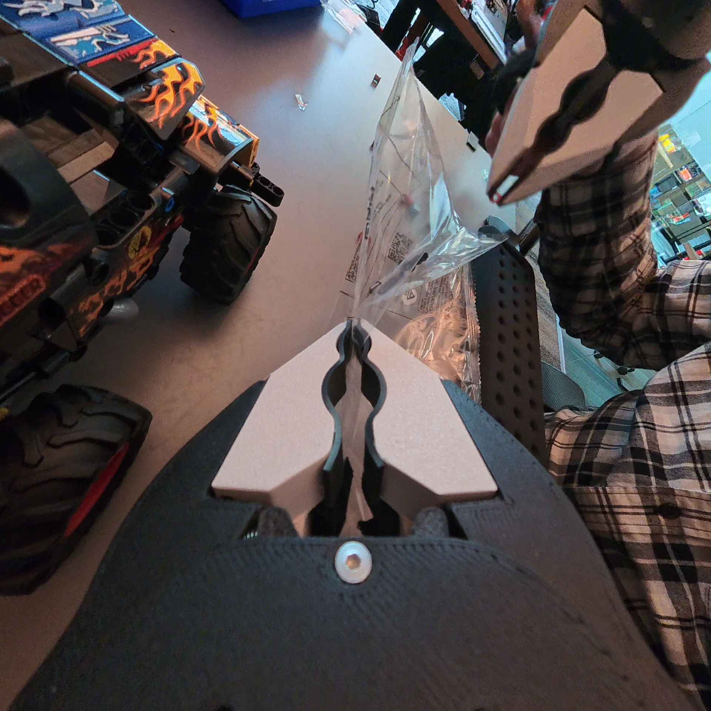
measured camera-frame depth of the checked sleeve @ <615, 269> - 35.1 cm
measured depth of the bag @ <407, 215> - 13.0 cm
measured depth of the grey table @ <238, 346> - 16.6 cm
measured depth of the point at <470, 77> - 126.8 cm
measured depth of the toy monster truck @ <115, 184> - 8.1 cm
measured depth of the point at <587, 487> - 26.1 cm
